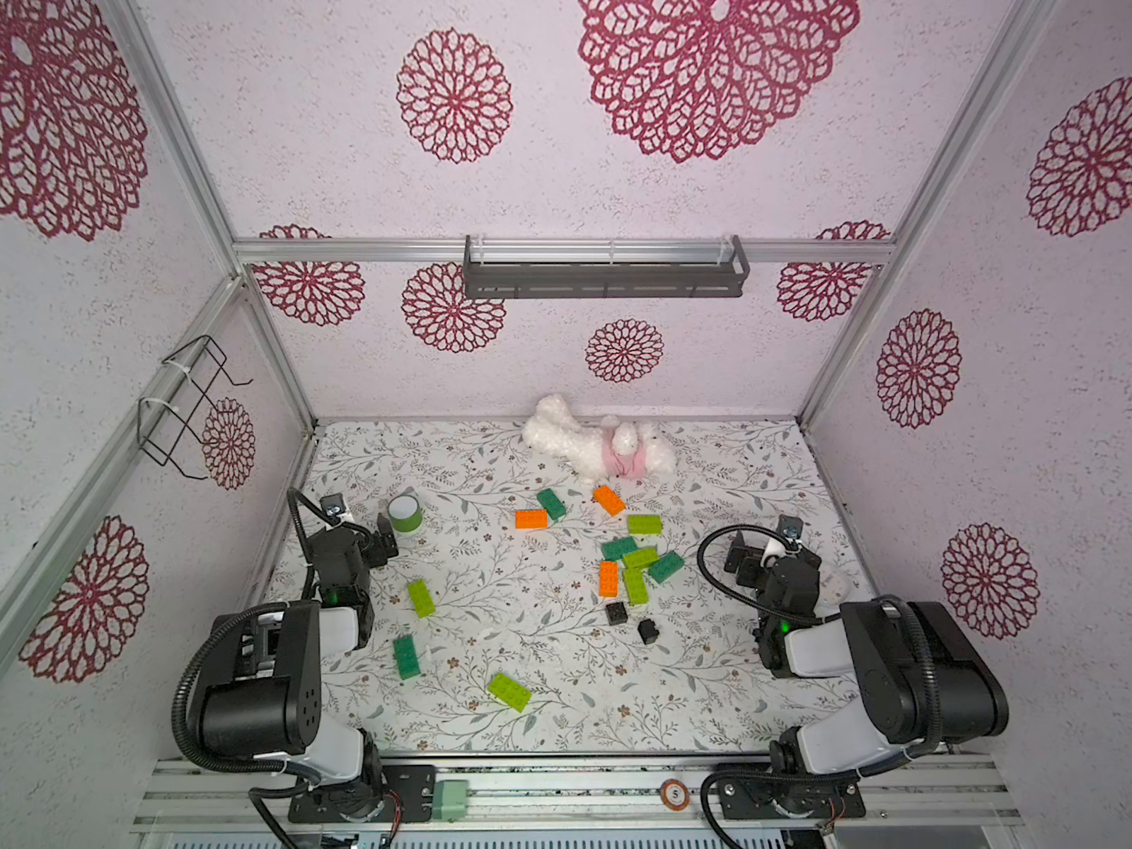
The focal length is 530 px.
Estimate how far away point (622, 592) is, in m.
0.96
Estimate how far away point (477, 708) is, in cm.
83.6
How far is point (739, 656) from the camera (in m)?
0.89
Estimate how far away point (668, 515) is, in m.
1.07
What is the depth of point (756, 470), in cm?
114.7
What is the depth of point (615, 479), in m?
1.13
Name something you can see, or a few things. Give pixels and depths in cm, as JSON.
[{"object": "white pink plush toy", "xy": [608, 448], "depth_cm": 104.7}]
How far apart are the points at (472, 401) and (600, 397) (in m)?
0.30
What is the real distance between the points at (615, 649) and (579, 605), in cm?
10.0
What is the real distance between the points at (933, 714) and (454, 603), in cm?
70.0
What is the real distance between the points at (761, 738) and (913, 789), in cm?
21.8
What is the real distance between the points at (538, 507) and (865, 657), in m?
0.66
